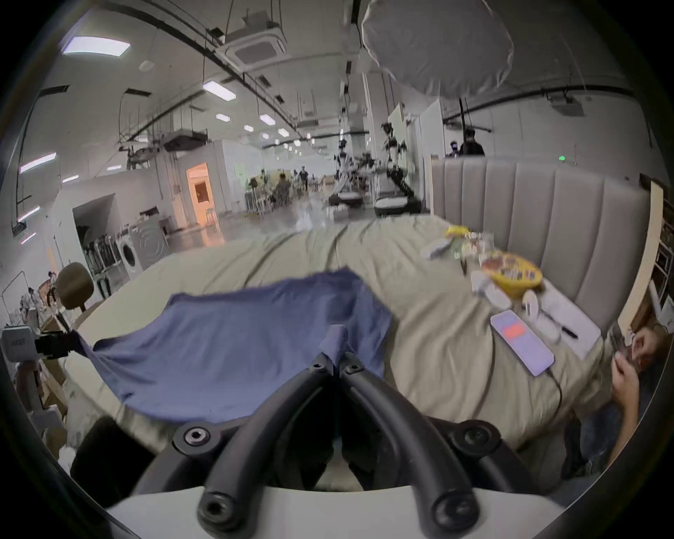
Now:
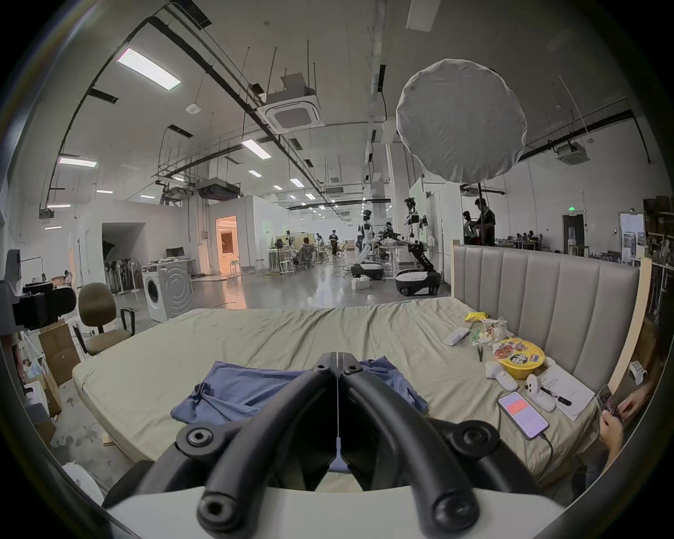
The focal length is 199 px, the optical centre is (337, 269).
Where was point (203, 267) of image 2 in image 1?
[179, 221]
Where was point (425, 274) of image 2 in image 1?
[405, 199]
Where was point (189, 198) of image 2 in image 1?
[155, 155]
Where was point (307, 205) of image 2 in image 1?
[281, 143]
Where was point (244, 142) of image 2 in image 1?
[206, 86]
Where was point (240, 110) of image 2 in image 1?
[198, 56]
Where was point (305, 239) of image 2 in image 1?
[281, 175]
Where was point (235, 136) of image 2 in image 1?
[195, 83]
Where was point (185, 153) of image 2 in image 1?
[146, 113]
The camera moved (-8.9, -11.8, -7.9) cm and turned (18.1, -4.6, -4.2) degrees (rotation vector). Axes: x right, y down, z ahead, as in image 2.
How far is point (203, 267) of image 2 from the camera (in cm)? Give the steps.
Match in image 1: (179, 221)
Lens distortion: too large to triangulate
Depth ≈ 671.5 cm
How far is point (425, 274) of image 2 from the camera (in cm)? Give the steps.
Match in image 1: (405, 199)
Lens distortion: small
Corrected for the turn = (405, 199) rotated by (-18.1, 4.6, 4.2) degrees = (422, 269)
Disparity in y = 269 - 274 = -5 px, too small to triangulate
Depth ≈ 285.0 cm
